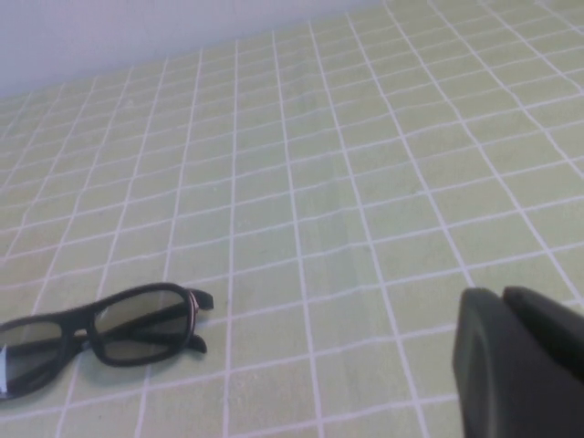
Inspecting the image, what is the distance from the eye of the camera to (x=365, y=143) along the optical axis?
0.477 meters

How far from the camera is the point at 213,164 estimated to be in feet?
1.632

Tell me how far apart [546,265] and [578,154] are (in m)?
0.120

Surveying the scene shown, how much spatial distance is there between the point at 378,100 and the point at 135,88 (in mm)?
317

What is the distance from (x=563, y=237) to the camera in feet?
1.131

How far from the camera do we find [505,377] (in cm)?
5.5

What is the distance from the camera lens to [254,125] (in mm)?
540

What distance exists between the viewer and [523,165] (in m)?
0.408

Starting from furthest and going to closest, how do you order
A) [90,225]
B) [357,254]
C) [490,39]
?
[490,39] → [90,225] → [357,254]

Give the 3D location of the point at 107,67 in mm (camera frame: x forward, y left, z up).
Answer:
(737, 242, 217)

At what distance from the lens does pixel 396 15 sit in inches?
27.39

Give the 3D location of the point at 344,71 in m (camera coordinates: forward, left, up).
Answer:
(0.599, -0.058, 0.172)

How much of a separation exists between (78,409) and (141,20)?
0.534 meters

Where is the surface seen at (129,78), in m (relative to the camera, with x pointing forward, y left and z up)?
(0.717, 0.207, 0.197)

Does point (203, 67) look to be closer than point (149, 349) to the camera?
No

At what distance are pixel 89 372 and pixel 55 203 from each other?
0.220 meters

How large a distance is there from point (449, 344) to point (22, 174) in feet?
1.513

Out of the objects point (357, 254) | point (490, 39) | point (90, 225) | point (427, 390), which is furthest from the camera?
point (490, 39)

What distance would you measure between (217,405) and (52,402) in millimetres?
103

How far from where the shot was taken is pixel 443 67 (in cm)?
55.8

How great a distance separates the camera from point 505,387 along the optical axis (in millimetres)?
51

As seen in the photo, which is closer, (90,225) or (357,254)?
(357,254)

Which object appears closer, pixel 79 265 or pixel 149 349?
pixel 149 349
